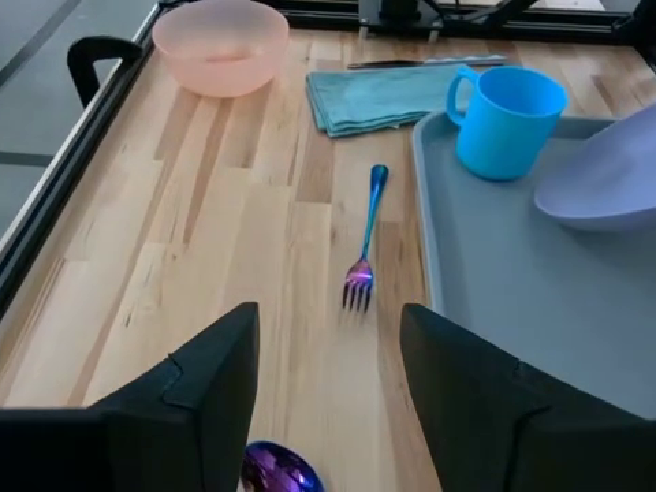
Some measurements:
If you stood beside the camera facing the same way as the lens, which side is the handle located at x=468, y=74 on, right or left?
right
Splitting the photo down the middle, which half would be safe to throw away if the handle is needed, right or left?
left
